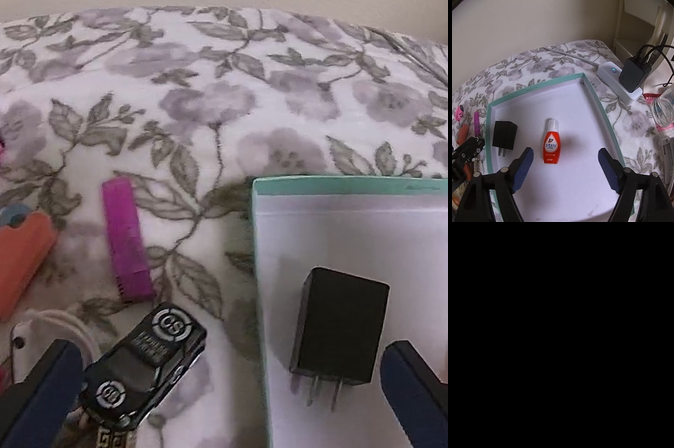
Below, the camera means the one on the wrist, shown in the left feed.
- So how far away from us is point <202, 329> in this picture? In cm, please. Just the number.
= 18
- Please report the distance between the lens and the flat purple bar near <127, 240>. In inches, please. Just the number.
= 9
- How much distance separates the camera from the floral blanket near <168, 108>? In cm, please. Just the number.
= 28
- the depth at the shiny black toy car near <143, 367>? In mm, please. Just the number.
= 154
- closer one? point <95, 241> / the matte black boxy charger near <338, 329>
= matte black boxy charger near <338, 329>
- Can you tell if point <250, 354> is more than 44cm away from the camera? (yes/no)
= No
